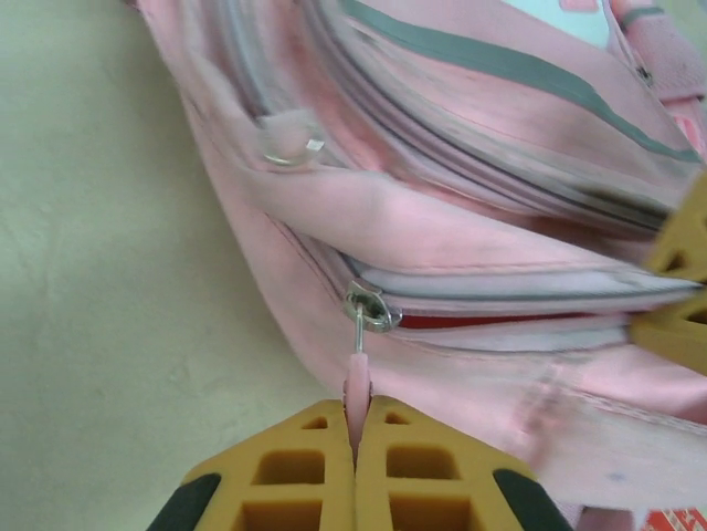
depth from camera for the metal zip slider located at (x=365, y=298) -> 9.1 cm
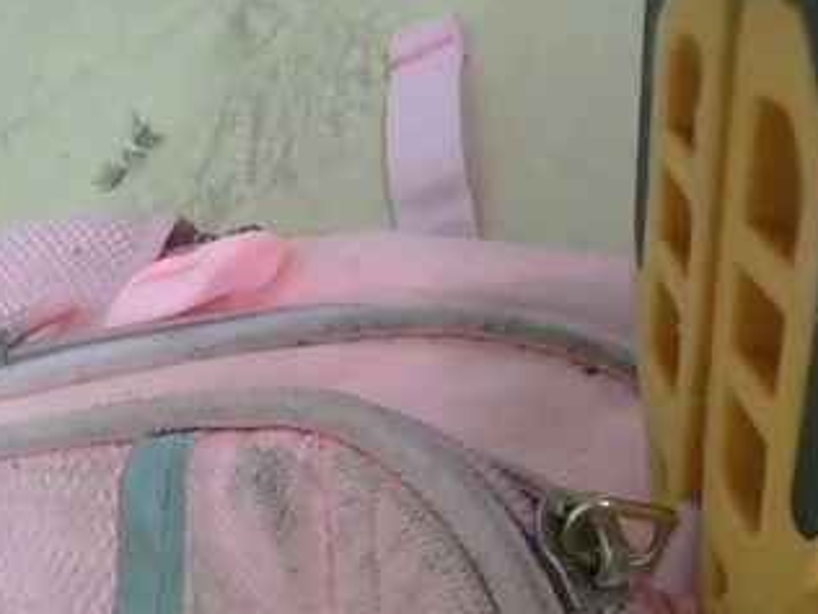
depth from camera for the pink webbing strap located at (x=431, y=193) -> 31.1 cm
